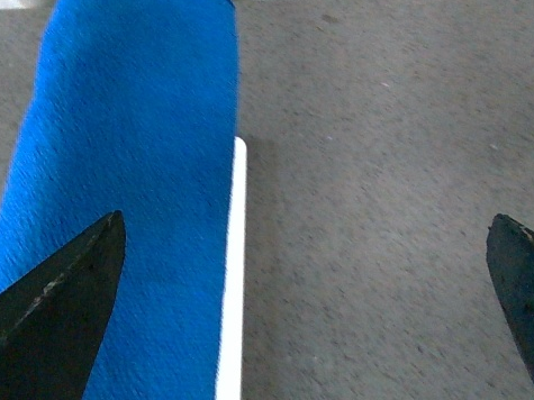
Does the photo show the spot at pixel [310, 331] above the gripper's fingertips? No.
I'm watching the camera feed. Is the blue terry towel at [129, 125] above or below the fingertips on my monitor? Above.
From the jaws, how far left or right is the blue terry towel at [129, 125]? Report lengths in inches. 2.9 in to the left.
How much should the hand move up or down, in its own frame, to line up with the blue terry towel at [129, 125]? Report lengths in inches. 1.5 in down.
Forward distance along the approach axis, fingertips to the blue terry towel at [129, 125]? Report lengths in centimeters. About 12.1 cm.
